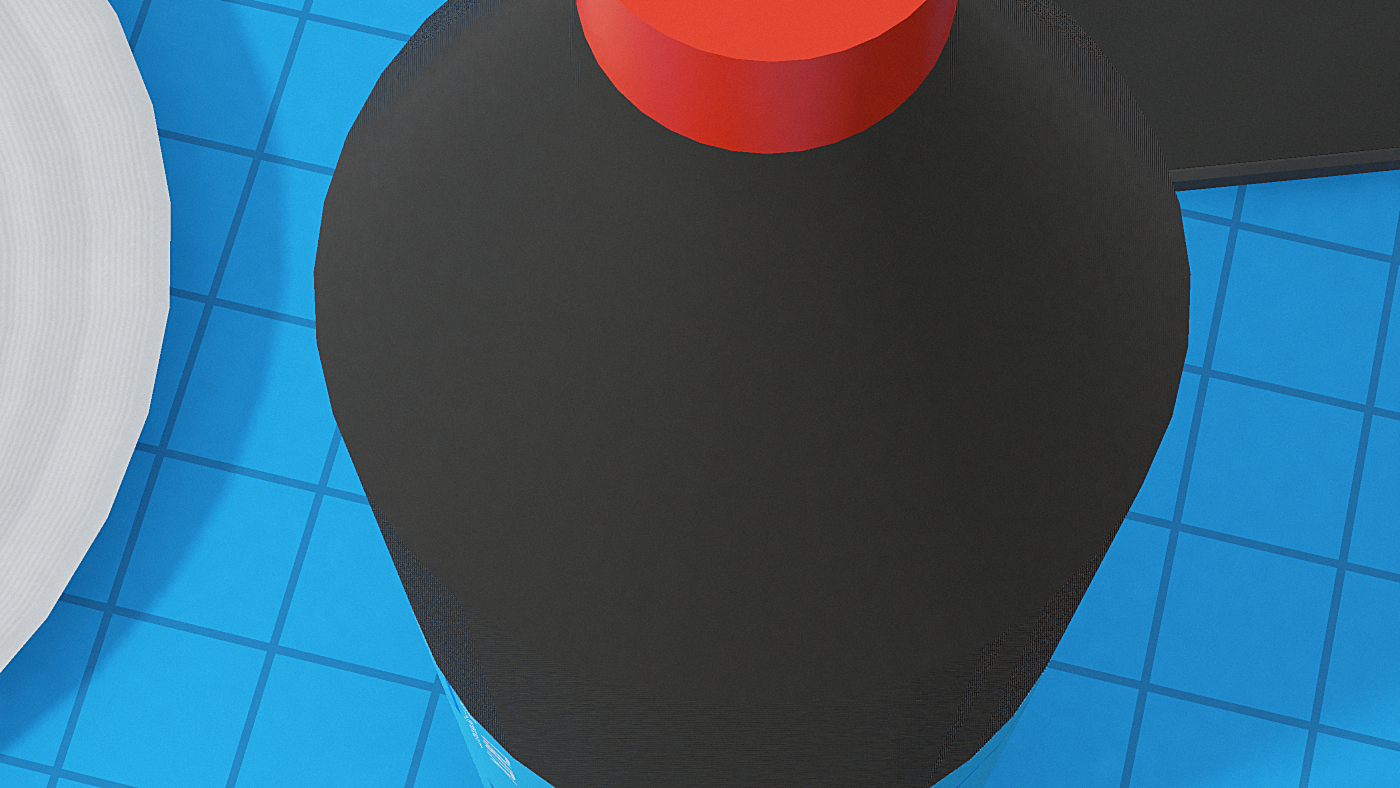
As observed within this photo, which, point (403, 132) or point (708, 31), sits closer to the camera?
point (708, 31)

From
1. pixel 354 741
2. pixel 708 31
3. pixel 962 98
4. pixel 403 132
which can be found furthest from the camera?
pixel 354 741

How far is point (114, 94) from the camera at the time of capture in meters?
0.51

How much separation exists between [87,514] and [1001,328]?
0.28 meters

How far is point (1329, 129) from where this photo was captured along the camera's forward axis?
0.52 m

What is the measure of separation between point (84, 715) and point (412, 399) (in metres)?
0.26

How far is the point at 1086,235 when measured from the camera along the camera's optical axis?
24.3 centimetres

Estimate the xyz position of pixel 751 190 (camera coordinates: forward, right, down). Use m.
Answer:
(0.211, 0.004, -0.016)

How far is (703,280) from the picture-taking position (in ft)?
0.72

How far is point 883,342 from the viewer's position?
0.743ft

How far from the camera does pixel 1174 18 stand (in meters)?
0.53

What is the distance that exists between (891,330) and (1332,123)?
317 millimetres

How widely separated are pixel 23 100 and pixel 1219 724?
0.835 ft

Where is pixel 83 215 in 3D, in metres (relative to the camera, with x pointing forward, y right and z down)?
(0.505, -0.116, -0.034)

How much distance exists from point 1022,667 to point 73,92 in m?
0.28

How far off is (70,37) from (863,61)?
349mm

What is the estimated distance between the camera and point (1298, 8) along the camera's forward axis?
529mm

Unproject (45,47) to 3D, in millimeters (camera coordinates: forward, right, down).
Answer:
(516, -126, -67)

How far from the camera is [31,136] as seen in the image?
514 millimetres

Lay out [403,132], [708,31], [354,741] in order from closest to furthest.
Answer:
[708,31] → [403,132] → [354,741]

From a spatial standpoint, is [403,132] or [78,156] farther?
[78,156]

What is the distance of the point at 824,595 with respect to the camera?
24.5 cm
